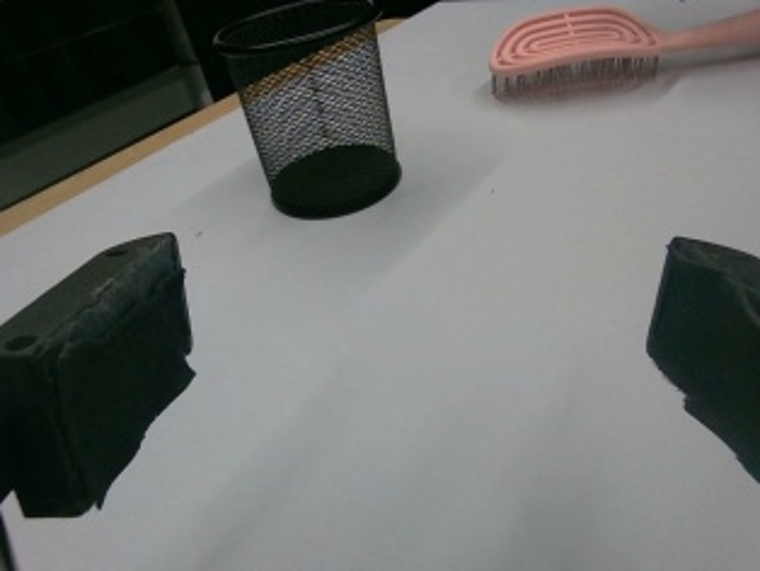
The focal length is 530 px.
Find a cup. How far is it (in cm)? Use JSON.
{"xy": [315, 105], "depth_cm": 26.7}
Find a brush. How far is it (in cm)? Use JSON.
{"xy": [577, 44], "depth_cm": 38.2}
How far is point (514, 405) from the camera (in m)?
0.184
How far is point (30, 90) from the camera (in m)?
1.494
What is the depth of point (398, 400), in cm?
19.5
